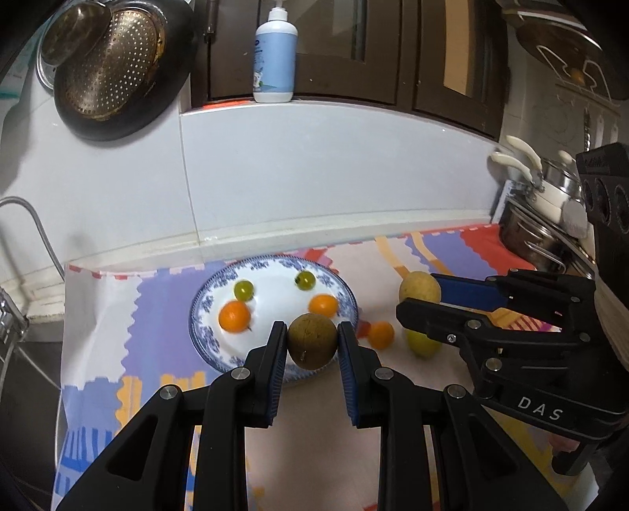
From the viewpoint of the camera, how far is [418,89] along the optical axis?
1.145 ft

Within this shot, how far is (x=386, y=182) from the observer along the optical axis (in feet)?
1.299

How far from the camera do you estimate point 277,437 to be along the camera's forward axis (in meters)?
0.185

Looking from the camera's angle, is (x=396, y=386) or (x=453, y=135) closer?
(x=396, y=386)

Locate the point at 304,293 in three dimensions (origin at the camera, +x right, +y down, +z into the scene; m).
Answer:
(-0.009, 0.037, 0.335)

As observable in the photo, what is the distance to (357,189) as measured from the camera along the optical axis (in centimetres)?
38.9

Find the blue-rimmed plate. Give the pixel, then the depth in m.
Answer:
(205, 311), 0.290 m

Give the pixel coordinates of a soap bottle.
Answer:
(275, 51)

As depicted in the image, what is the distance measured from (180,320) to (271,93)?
1.087 ft

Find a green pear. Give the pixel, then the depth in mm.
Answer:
(423, 346), 242 mm

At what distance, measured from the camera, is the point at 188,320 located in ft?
0.936

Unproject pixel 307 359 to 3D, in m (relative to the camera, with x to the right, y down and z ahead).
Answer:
(-0.002, 0.043, 0.109)

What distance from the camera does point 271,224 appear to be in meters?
0.382

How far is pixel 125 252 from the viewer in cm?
31.6

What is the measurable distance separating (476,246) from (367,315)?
0.368 m

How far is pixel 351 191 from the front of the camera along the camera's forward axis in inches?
15.26

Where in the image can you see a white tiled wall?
(315, 177)

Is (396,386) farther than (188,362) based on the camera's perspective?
No

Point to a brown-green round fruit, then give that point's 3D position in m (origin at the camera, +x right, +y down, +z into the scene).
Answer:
(313, 340), at (0.001, 0.034, 0.107)

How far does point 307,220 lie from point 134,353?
0.333 meters

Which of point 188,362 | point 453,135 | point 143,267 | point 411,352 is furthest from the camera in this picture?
point 453,135

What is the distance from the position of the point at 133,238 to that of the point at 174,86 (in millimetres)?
242
